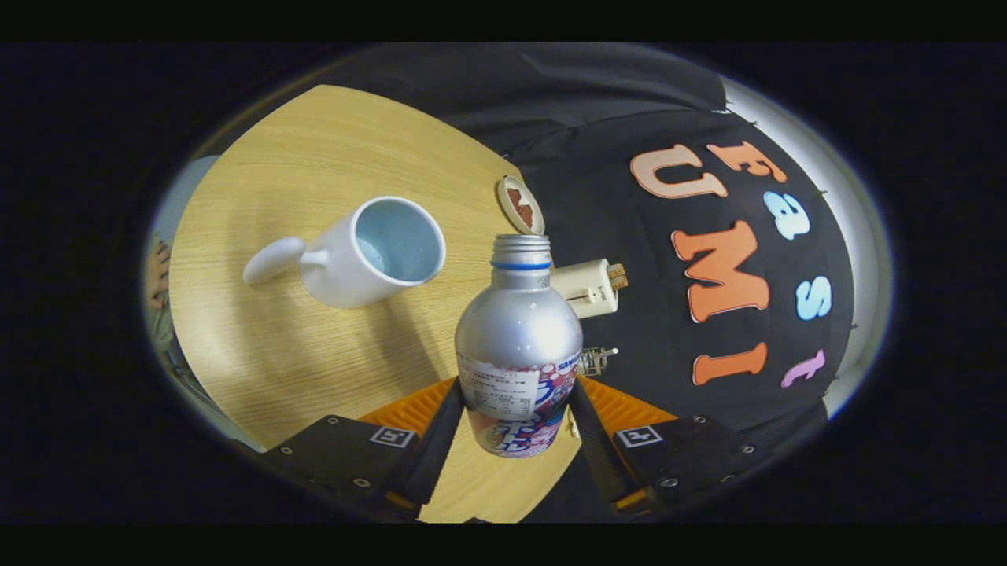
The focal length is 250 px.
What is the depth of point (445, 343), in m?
0.293
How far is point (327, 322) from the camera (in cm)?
17.4
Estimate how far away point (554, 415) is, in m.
0.124
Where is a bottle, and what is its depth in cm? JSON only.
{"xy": [519, 346], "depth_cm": 10.6}
